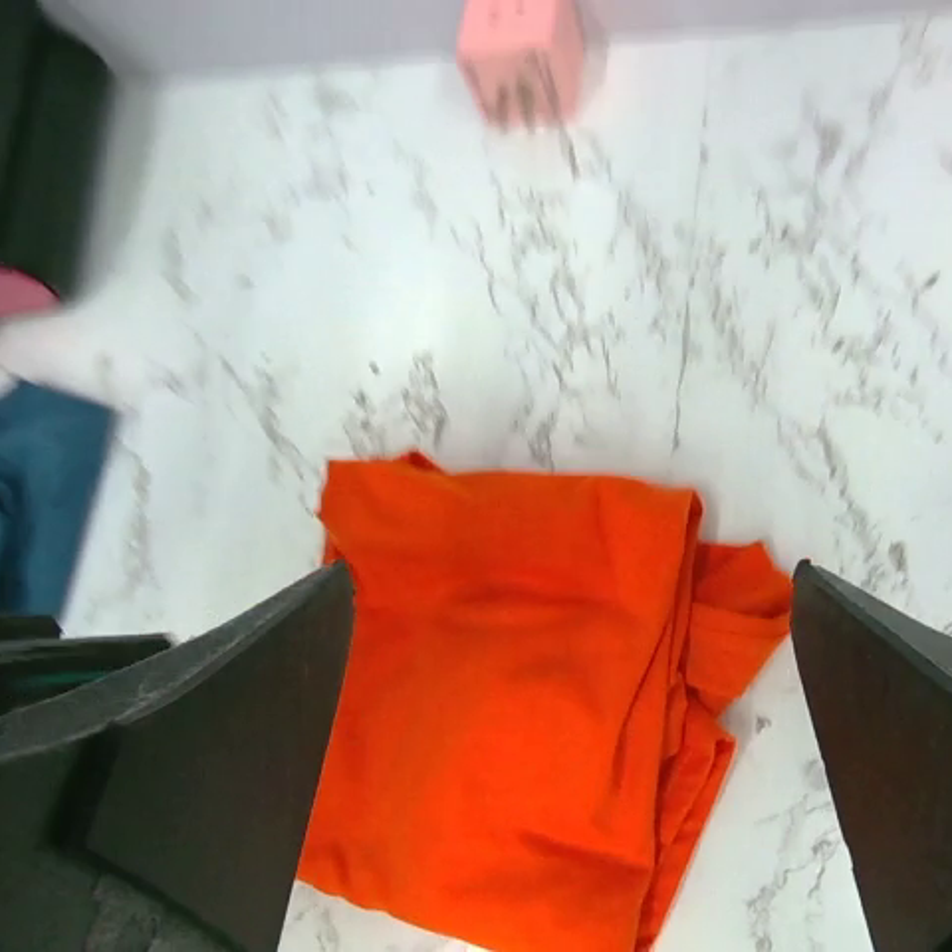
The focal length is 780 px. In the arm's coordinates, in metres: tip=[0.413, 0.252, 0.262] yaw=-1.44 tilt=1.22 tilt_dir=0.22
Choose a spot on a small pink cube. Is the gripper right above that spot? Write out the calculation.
Small pink cube: at (524, 48)
Going straight down, the gripper lands at: (695, 682)
Gap right in the image ~ -0.069 m
Gap up in the image ~ 0.343 m
Image right, in the arm's axes = (cos(yaw), sin(yaw)) = (cos(-1.44), sin(-1.44)) = (0.130, -0.991)
Image up, in the arm's axes = (-sin(yaw), cos(yaw)) = (0.991, 0.130)
Move = gap right * image right + gap up * image up = -0.069 * (0.130, -0.991) + 0.343 * (0.991, 0.130) = (0.331, 0.113) m
Goal = tip + move = (0.413, 0.252) + (0.331, 0.113) = (0.744, 0.365) m
Length of the move = sqrt(0.331**2 + 0.113**2) = 0.350 m
Lined up (within 0.02 m)? 0.350 >= 0.02, so no
